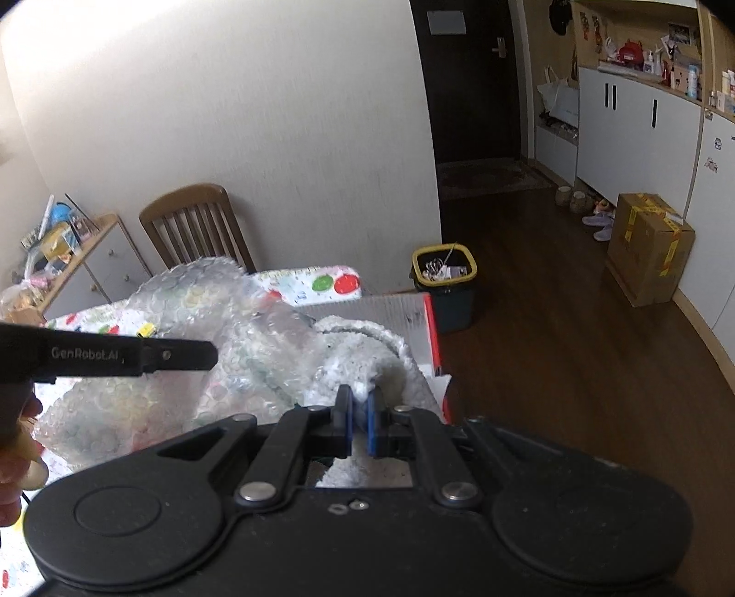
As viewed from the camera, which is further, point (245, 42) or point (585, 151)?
point (585, 151)

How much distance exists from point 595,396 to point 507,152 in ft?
7.64

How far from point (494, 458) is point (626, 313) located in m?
1.67

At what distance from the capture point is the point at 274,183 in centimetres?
115.0

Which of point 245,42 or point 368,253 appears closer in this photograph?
point 245,42

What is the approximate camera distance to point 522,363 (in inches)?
47.09

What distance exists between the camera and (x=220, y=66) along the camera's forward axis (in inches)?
32.76

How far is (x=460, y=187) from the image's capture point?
2303mm

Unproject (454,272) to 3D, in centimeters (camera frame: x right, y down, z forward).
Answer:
(35.9, -16.3, 128.3)

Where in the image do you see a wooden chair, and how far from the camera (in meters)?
[195, 230], 1.219 meters

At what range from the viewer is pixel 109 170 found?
1.01 meters

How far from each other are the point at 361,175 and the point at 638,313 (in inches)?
54.39

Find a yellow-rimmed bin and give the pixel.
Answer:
[444, 276]

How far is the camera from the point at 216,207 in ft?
3.70

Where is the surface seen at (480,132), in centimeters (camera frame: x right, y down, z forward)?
(98.9, -150.4, 242.3)

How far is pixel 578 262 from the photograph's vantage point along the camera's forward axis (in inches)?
60.79

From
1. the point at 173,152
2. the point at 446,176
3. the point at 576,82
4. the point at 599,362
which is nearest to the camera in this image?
the point at 173,152

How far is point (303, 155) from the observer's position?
108.8cm

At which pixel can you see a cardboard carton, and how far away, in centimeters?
(650, 248), 103.8 centimeters

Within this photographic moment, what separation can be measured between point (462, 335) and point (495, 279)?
405 millimetres

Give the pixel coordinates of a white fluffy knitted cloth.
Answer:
[368,349]

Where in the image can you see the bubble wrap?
(193, 322)
